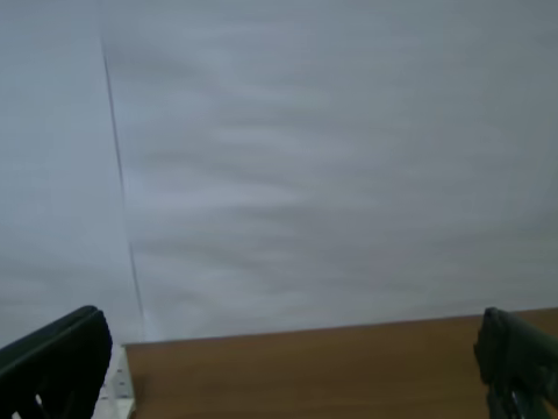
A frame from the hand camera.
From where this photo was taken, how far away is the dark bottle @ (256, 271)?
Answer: I don't see the dark bottle anywhere in the frame.
